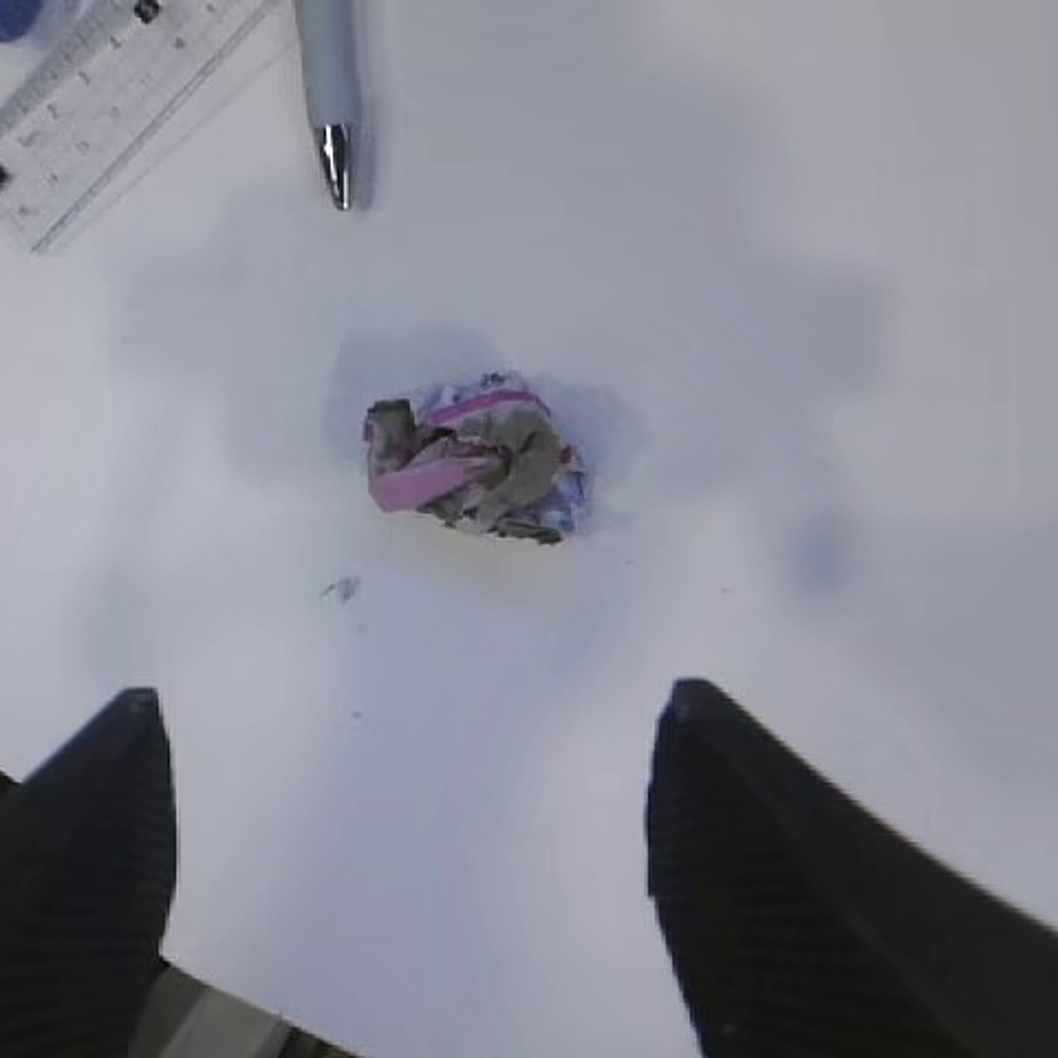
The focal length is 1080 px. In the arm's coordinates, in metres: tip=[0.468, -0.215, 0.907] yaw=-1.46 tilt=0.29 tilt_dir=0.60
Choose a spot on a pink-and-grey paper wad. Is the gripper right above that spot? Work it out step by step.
Pink-and-grey paper wad: pixel (468, 459)
Going straight down, the gripper lands at: (461, 530)
Gap right in the picture ≈ 0.001 m
Gap up in the picture ≈ 0.015 m
Picture right, in the arm's axes = (cos(yaw), sin(yaw)) = (cos(-1.46), sin(-1.46)) = (0.111, -0.994)
Picture up, in the arm's axes = (-sin(yaw), cos(yaw)) = (0.994, 0.111)
Move = gap right × picture right + gap up × picture up = 0.001 × (0.111, -0.994) + 0.015 × (0.994, 0.111) = (0.015, 0.001) m
New position = tip + move = (0.468, -0.215) + (0.015, 0.001) = (0.483, -0.214) m
Distance to move = √(0.015² + 0.001²) = 0.015 m
Lined up (within 0.02 m)? 0.015 < 0.02, so yes
